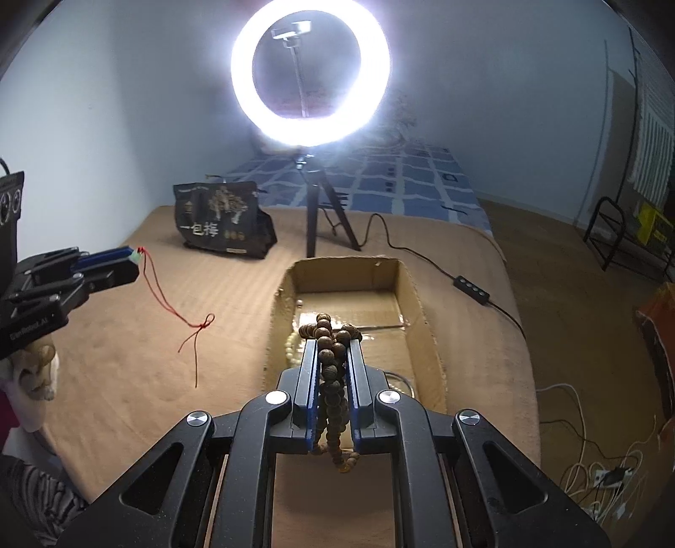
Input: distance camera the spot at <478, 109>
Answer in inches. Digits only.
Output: 43.4
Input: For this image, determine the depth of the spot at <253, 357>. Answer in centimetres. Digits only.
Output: 32.5
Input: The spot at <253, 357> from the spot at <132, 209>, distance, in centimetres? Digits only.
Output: 66.2
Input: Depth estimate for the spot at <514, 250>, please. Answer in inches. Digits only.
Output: 41.9
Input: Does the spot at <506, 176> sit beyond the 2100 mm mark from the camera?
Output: No
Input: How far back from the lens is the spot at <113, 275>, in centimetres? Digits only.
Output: 13.0
